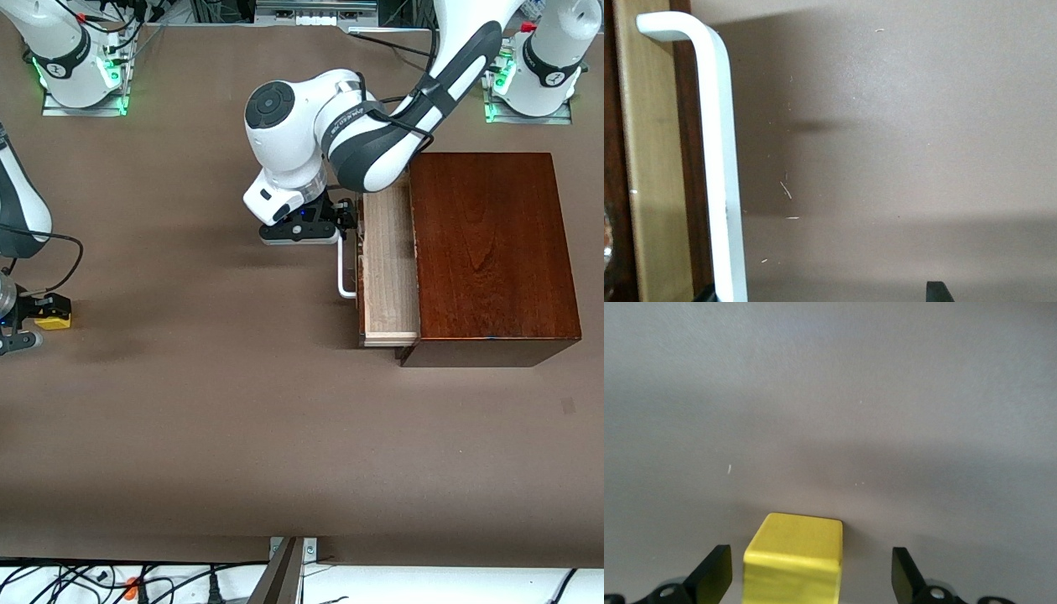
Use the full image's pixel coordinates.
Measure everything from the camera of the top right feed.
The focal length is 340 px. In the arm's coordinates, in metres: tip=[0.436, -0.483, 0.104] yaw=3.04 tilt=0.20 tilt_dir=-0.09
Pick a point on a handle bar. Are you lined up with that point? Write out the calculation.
Handle bar: pixel (725, 194)
Where the gripper would land: (863, 226)
Gap right in the image ≈ -0.031 m
Gap up in the image ≈ 0.053 m
Image right, in the arm's axes = (cos(yaw), sin(yaw)) = (cos(3.04), sin(3.04)) = (-0.995, 0.101)
Image up, in the arm's axes = (-sin(yaw), cos(yaw)) = (-0.101, -0.995)
Move = gap right × image right + gap up × image up = -0.031 × (-0.995, 0.101) + 0.053 × (-0.101, -0.995) = (0.025, -0.056) m
Goal = tip + move = (0.436, -0.483) + (0.025, -0.056) = (0.461, -0.539) m
Distance to move = √(0.025² + (-0.056)²) = 0.061 m
Lined up (within 0.02 m)? 0.061 ≥ 0.02, so no
